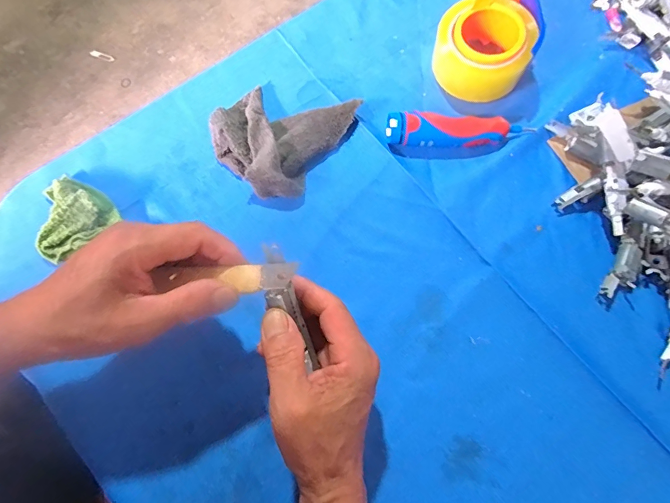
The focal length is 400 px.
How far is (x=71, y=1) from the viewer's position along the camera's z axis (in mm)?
1273

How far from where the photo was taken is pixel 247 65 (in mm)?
458

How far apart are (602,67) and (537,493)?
471 millimetres

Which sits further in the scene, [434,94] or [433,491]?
[434,94]

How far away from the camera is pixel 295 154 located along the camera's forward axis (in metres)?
0.40

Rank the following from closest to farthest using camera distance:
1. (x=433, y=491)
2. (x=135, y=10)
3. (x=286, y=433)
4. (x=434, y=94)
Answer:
(x=286, y=433), (x=433, y=491), (x=434, y=94), (x=135, y=10)

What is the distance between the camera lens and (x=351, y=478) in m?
0.26

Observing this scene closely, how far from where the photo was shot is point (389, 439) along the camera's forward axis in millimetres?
328

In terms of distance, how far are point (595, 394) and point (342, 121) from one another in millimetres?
347

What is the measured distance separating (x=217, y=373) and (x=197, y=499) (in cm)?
9.3

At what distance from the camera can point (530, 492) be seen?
318 millimetres

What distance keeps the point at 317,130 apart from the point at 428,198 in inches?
5.21

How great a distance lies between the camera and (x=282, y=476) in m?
0.31

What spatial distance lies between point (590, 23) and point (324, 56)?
13.56 inches

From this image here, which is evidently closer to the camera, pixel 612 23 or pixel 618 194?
pixel 618 194

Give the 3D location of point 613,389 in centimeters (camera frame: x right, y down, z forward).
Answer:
(24.3, 12.1, 35.1)

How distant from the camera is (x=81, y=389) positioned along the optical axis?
0.33m

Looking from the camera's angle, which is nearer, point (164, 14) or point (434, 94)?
point (434, 94)

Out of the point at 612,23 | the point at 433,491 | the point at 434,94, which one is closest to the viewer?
the point at 433,491

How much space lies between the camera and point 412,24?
1.608ft

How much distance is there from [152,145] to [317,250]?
20.3cm

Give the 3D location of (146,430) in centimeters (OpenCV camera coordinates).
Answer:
(-15.2, 14.4, 32.2)

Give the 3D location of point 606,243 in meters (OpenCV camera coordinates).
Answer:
(0.272, -0.008, 0.401)
